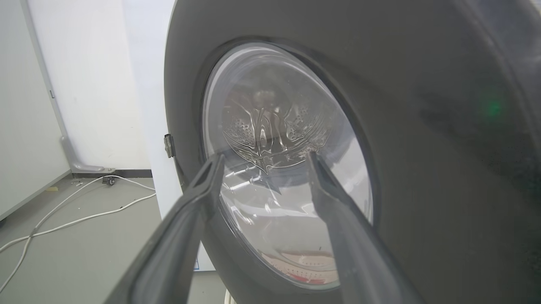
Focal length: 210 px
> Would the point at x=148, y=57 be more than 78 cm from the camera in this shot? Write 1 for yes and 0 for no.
0
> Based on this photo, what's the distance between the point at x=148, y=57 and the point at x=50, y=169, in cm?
about 102.0 cm
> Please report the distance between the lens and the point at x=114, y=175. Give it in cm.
about 110.4 cm
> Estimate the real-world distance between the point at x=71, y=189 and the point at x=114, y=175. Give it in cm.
about 19.8 cm
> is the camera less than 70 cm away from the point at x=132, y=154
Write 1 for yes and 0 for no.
0
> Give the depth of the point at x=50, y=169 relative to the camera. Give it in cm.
about 94.1 cm
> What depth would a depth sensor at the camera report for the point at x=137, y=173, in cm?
about 113.1 cm
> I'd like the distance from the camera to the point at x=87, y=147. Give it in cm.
about 104.4 cm
